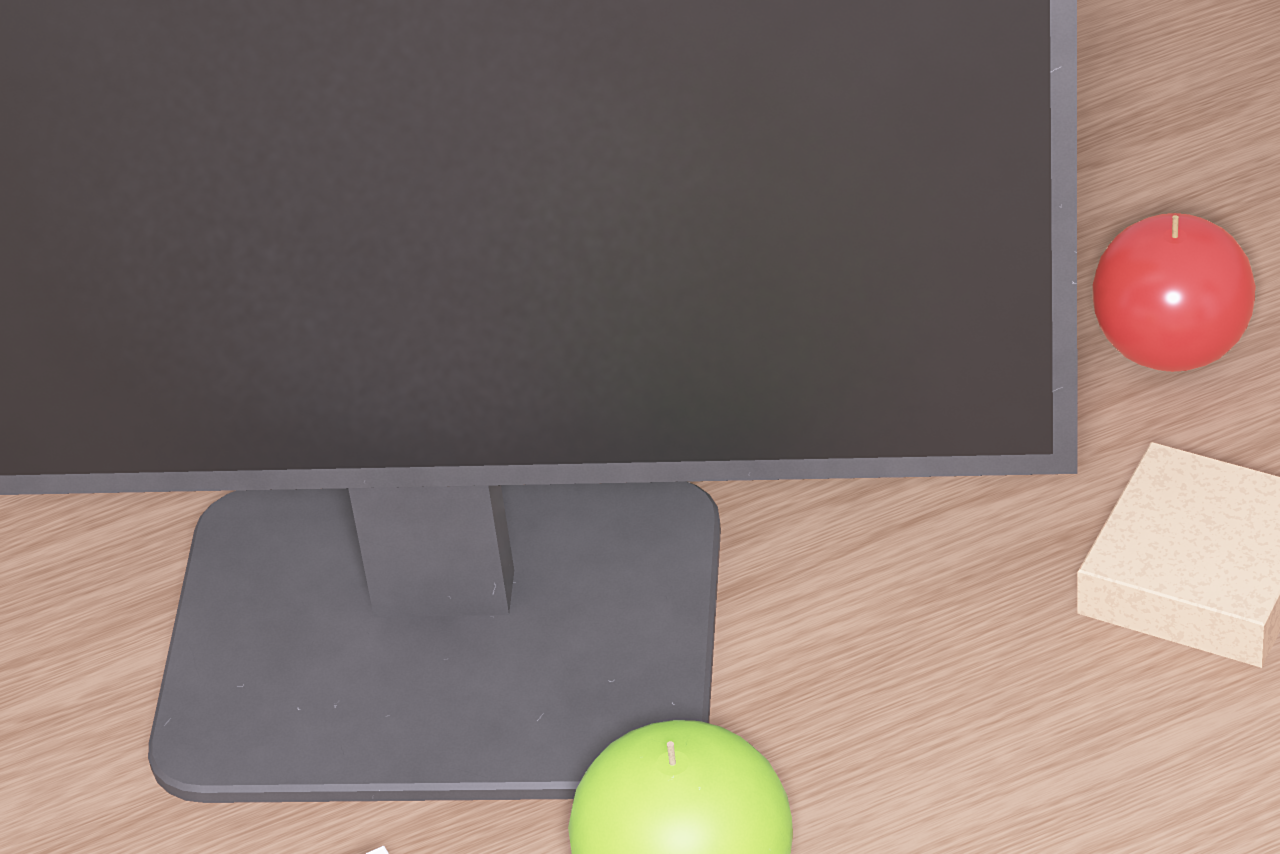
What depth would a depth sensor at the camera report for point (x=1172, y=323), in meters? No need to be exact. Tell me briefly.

Estimated at 1.5 m.

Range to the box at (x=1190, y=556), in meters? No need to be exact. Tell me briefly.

Around 1.4 m.

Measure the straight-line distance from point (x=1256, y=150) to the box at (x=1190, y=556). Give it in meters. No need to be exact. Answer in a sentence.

I'd say 0.3 m.

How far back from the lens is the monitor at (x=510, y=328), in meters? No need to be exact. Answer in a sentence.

It's 1.3 m away.

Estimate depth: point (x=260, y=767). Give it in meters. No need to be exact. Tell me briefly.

Around 1.4 m.

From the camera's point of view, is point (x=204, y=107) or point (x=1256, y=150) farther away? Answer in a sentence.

The more distant is point (x=1256, y=150).

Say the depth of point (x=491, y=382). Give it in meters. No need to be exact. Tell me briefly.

1.3 m, roughly.

